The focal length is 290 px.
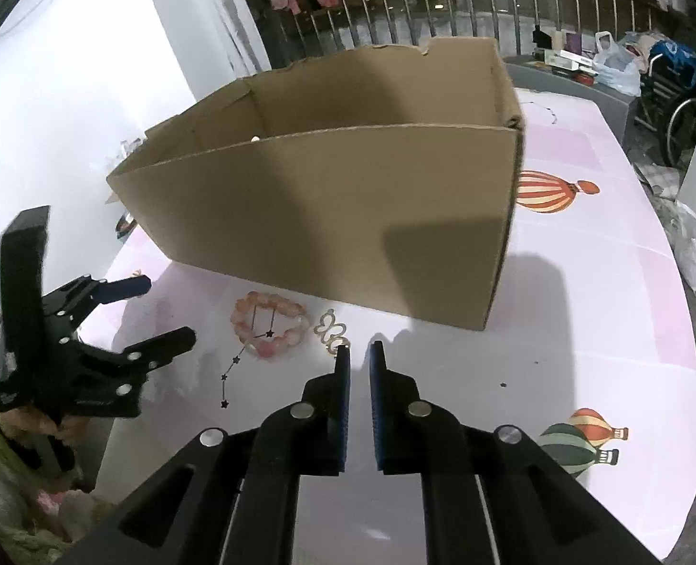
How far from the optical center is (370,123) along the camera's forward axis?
292mm

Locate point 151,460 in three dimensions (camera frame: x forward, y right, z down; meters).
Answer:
(0.140, -0.136, 0.122)

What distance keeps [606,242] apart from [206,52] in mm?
1488

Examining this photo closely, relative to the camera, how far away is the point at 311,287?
0.180m

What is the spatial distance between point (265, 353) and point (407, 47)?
0.285m

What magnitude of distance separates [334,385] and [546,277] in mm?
144

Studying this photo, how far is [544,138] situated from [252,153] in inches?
12.27

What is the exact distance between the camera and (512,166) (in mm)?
66

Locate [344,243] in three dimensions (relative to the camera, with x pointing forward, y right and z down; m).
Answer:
(0.127, -0.002, -0.017)

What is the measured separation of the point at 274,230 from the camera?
5.49 inches

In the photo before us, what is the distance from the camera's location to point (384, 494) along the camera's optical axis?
10.8 centimetres

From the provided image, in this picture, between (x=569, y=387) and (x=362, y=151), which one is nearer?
(x=362, y=151)

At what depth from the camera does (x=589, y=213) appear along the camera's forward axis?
0.552 ft

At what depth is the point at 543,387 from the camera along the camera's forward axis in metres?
0.114

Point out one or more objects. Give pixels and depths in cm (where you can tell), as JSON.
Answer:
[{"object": "gold hair clip", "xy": [332, 333], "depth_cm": 16.8}, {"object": "cardboard box", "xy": [341, 215], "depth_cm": 11.2}, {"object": "counter", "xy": [598, 301], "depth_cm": 12.8}, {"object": "pink bead bracelet", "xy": [270, 324]}]

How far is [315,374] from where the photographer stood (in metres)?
0.155

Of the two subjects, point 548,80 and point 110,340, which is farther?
point 548,80

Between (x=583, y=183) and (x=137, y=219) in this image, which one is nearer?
(x=583, y=183)
